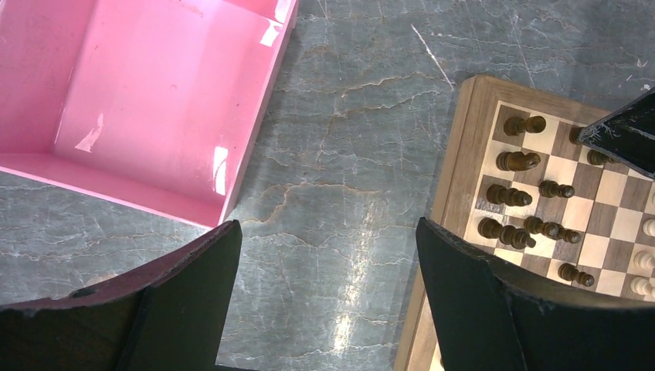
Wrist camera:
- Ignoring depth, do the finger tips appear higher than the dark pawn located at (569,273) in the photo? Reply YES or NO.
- YES.
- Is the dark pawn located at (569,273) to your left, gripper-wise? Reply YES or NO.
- NO
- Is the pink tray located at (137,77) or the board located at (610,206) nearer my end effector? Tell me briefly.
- The closer one is the pink tray.
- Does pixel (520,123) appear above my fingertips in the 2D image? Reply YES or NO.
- YES.
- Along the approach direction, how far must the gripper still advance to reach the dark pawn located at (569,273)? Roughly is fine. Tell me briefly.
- 48 millimetres or so.
